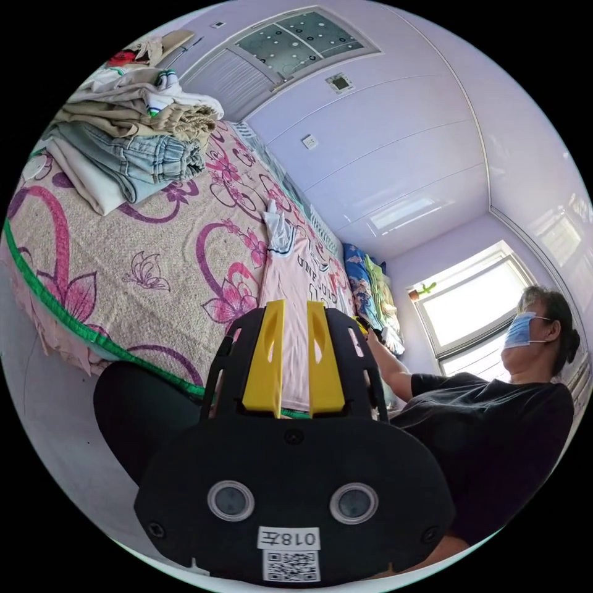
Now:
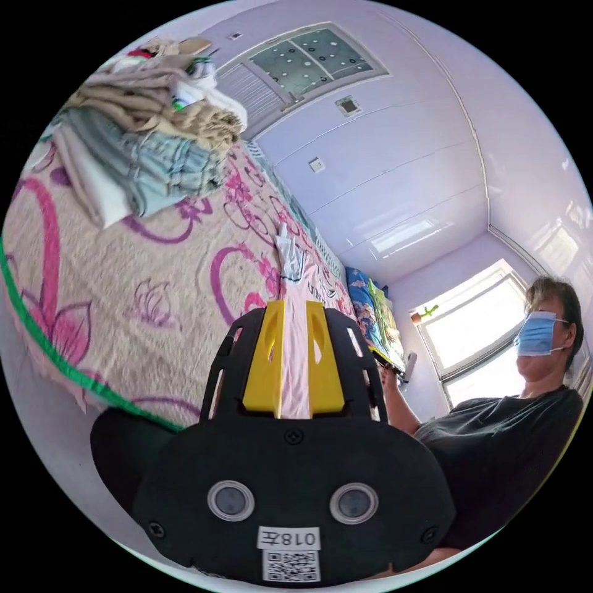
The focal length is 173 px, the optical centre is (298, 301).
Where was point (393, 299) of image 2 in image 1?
[391, 275]
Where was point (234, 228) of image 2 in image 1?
[220, 207]
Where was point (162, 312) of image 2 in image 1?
[153, 276]
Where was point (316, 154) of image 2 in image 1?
[308, 131]
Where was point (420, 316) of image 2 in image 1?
[418, 293]
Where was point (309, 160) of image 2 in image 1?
[302, 137]
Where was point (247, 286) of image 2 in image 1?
[231, 257]
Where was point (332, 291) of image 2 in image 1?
[324, 265]
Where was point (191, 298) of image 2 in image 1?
[178, 266]
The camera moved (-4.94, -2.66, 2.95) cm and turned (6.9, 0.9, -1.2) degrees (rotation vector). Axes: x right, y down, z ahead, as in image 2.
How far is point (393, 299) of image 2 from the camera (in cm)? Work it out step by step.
In image 1: (391, 275)
Lens distortion: too large to triangulate
Depth by eye ~ 186.7 cm
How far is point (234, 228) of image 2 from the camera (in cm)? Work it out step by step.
In image 1: (220, 207)
Lens distortion: too large to triangulate
Depth by eye ~ 36.6 cm
